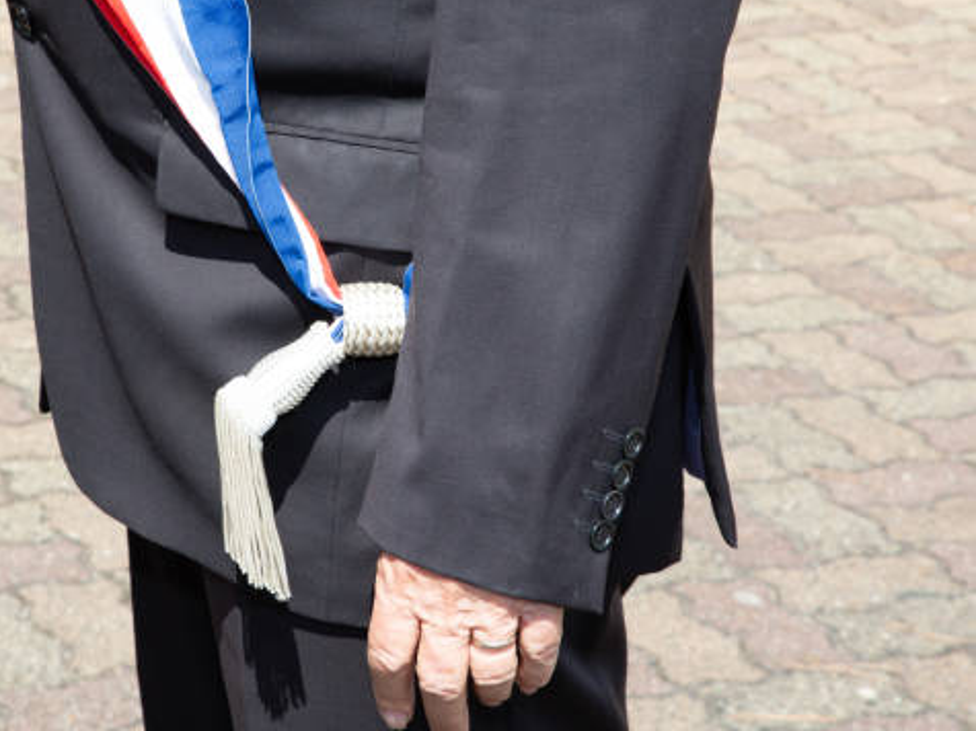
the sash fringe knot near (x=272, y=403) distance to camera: 4.4 feet
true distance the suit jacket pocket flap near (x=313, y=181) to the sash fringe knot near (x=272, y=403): 0.4 feet
